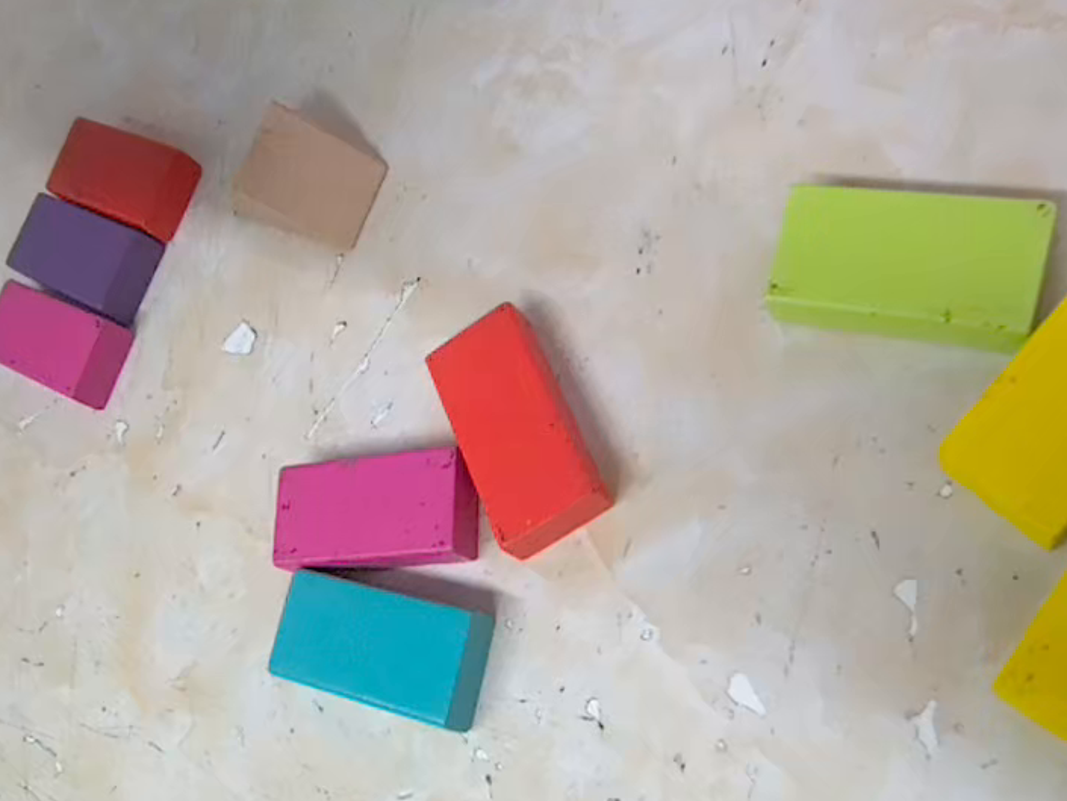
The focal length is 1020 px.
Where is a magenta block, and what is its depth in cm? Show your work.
Location: (374, 509)
Endpoints: (369, 457), (380, 567)
Size in pixels = √((380 − 369)² + (567 − 457)²) = 111 px
Actual size ≈ 3.0 cm
Distance from the camera = focal length × actual size ÷ size in pixels = 1020 × 3.0 ÷ 111 = 27.6 cm
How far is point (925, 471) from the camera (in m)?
0.240
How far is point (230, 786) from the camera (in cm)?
30.6
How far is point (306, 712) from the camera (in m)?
0.300
